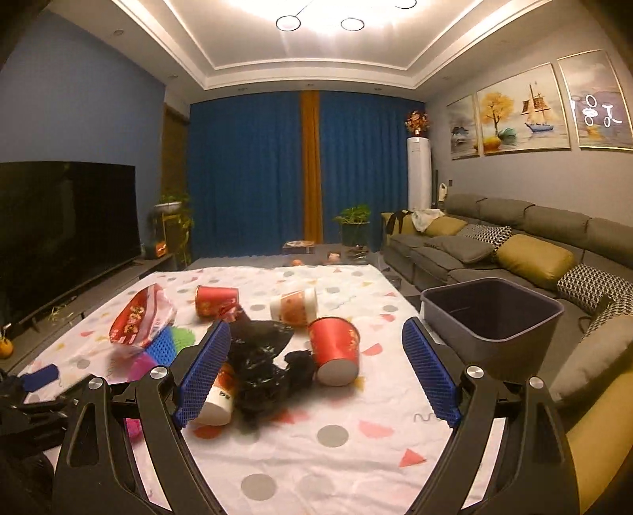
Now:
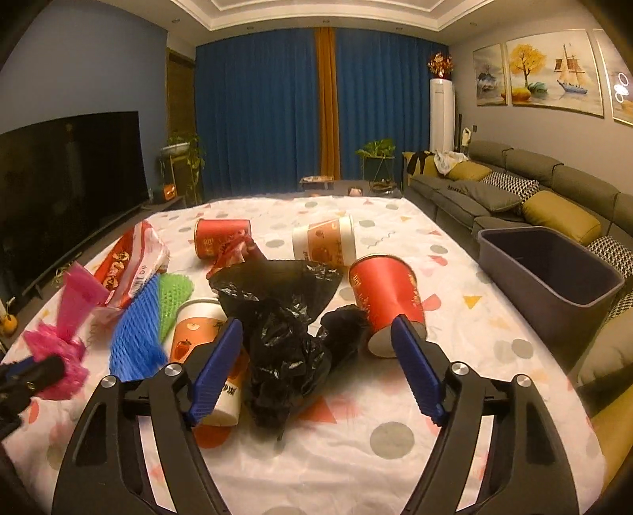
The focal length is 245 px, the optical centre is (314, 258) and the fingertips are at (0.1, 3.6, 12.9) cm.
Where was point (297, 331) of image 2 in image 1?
[268, 361]
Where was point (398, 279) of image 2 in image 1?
[341, 334]
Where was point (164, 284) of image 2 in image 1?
[174, 334]
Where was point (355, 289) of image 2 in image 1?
[311, 340]
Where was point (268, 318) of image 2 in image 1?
[250, 353]
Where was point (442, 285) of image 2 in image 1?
[385, 337]
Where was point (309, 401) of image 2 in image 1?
[277, 410]
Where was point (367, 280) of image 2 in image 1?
[318, 334]
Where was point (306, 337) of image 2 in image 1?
[272, 365]
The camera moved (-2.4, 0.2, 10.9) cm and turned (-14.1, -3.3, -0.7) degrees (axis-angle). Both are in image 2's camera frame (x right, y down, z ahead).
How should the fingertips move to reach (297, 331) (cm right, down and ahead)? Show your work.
Match in image 1: (268, 361)
Lens distortion: too large to triangulate
Depth by eye ≈ 13.7 cm
Right of the camera = (x - centre x) * depth / focal length = (297 - 314) * 13.7 / 245 = -1.0 cm
Down from the camera = (y - centre y) * depth / focal length = (331 - 258) * 13.7 / 245 = 4.1 cm
From the fingertips = (right, down, depth) - fingertips = (-1.0, 4.1, 13.7) - (0.1, 3.6, 12.9) = (-1.1, 0.5, 0.8) cm
Would closing now pinch that exact spot? maybe
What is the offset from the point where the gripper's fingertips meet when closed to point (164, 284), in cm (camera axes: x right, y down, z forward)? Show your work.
Match in image 1: (174, 334)
Lens distortion: too large to triangulate
Depth by eye ≈ 25.7 cm
Right of the camera ≈ -18.3 cm
Down from the camera ≈ 3.2 cm
From the fingertips = (right, down, depth) - fingertips = (-18.3, 3.2, 25.7) - (0.1, 3.6, 12.9) = (-18.4, -0.4, 12.8) cm
Would closing now pinch that exact spot? no
